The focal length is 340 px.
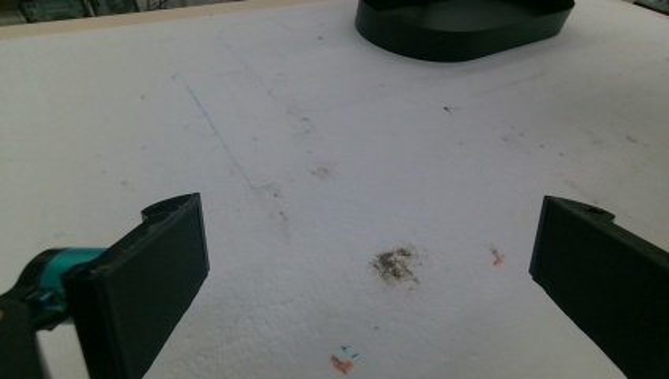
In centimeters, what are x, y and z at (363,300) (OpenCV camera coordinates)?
(1.3, 5.1, 15.7)

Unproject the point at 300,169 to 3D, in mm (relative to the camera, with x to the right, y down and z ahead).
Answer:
(-21, -12, 212)

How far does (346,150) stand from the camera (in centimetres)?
22.9

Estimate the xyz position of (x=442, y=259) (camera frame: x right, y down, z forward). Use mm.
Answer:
(55, 36, 176)

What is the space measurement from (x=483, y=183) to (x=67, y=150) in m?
0.26

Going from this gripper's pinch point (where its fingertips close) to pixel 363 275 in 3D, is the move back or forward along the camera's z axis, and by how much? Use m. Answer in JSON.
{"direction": "forward", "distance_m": 0.052}

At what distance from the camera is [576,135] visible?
0.27 metres

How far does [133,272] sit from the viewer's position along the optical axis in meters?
0.06

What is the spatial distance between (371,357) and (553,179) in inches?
6.84

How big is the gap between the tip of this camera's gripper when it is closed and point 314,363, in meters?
0.07

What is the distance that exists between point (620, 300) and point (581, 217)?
2.0 centimetres

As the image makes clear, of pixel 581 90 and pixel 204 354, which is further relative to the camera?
pixel 581 90

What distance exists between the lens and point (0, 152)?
20.2 centimetres

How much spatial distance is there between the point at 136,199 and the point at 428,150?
0.18 metres

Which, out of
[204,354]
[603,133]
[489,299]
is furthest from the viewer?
[603,133]

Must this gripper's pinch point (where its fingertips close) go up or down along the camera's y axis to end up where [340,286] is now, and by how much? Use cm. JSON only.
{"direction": "down", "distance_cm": 3.8}

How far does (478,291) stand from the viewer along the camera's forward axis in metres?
0.17

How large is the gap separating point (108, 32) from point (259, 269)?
0.30 metres

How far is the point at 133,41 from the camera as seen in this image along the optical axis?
31.0 centimetres

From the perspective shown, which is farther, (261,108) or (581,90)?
(581,90)

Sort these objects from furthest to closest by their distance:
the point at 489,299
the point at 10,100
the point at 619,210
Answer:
the point at 10,100 > the point at 619,210 > the point at 489,299

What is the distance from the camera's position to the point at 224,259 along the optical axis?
165mm

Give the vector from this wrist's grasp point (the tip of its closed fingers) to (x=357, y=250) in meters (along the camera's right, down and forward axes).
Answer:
(0.002, 0.024, 0.062)

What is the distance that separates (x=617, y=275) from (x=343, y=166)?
160 mm

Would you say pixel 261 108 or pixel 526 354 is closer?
pixel 526 354

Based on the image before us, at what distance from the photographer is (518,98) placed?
0.976ft

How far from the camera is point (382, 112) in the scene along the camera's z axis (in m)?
0.26
